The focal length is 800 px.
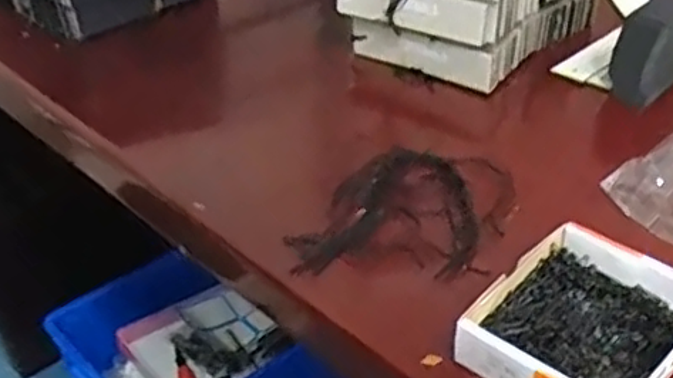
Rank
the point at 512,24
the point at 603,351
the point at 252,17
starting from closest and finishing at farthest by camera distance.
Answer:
the point at 603,351, the point at 512,24, the point at 252,17

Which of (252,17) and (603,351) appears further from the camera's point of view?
(252,17)

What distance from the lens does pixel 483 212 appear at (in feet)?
1.685

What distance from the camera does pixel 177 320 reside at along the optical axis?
122.8 centimetres

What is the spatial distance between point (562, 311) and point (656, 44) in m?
0.275

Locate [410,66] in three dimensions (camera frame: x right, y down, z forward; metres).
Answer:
(0.062, -0.097, 0.657)

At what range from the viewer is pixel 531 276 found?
1.481ft

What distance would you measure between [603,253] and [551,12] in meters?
0.302

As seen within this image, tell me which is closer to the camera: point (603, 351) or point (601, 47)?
point (603, 351)

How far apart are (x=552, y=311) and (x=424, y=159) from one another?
6.56 inches

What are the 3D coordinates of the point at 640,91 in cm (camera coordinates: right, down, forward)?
(24.0, -7.7, 61.6)

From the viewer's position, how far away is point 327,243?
1.610 feet

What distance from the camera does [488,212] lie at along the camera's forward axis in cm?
51.6

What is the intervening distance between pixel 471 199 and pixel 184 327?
2.643 feet

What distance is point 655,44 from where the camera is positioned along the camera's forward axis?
0.598 meters

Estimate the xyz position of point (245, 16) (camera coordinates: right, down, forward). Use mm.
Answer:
(-82, -163, 818)

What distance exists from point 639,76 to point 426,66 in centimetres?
16.8

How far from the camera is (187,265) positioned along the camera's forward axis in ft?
4.073

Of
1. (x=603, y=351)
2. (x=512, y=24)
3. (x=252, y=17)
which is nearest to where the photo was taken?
(x=603, y=351)

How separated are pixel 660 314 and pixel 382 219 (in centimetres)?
18.2

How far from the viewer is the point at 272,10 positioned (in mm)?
836

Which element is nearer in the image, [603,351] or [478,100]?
[603,351]

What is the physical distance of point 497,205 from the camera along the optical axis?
52.3 cm
